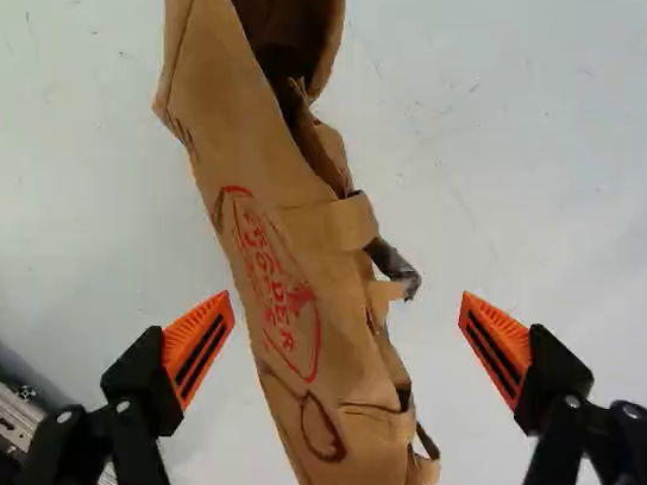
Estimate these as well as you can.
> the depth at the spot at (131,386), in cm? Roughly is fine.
11 cm
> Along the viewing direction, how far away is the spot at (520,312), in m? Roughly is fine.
0.49 m
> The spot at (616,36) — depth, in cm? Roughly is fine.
35 cm
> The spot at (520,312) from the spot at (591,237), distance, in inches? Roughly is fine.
7 in
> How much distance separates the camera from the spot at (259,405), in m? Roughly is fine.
0.52 m
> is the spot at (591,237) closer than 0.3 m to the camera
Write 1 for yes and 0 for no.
0
